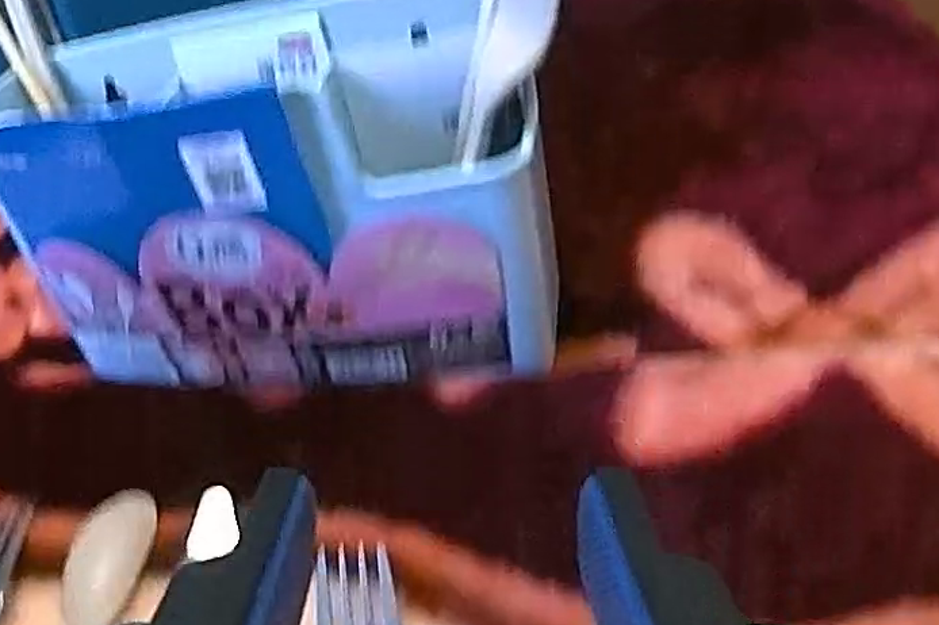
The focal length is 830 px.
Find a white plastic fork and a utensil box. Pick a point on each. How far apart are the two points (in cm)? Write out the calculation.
White plastic fork: at (518, 10), depth ≈ 21.7 cm
Utensil box: at (248, 223), depth ≈ 23.3 cm
Difference in the image plane ≈ 9.6 cm
Depth difference = 23.3 - 21.7 = 1.6 cm
Straight-line distance = √(difference in the image plane² + depth difference²) = √(9.6² + 1.6²) = 9.7 cm
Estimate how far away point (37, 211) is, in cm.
25.0
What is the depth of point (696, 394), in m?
0.24
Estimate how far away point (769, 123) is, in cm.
34.6
